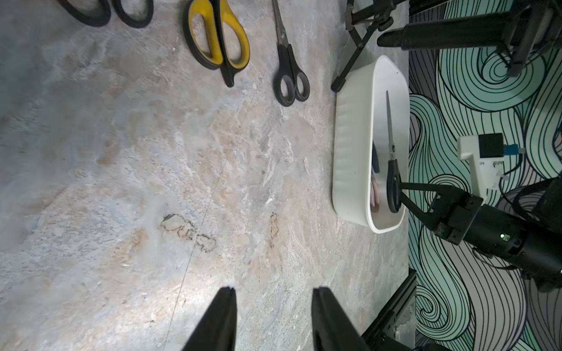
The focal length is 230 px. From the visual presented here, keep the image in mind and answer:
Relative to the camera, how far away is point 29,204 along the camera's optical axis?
12.9 centimetres

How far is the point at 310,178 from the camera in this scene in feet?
1.059

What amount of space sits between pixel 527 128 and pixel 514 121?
0.027 metres

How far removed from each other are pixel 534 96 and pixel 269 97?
647 mm

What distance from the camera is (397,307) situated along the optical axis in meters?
0.586

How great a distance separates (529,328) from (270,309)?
698mm

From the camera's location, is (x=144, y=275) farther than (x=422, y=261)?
No

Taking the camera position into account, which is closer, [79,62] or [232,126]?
[79,62]

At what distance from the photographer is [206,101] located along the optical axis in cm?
20.6

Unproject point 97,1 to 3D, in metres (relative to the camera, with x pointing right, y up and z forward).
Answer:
(-0.123, 0.109, 0.146)

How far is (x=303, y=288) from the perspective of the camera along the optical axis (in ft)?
1.044

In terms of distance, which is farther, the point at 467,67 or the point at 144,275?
the point at 467,67

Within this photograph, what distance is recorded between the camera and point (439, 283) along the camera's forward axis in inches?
26.80

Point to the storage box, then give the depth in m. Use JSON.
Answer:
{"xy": [352, 145], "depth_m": 0.331}

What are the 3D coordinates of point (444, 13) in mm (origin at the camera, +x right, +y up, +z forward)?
(436, 409, 615)

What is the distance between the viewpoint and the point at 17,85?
12.3 cm

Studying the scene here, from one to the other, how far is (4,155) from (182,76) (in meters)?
0.119

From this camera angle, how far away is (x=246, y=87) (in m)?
0.238
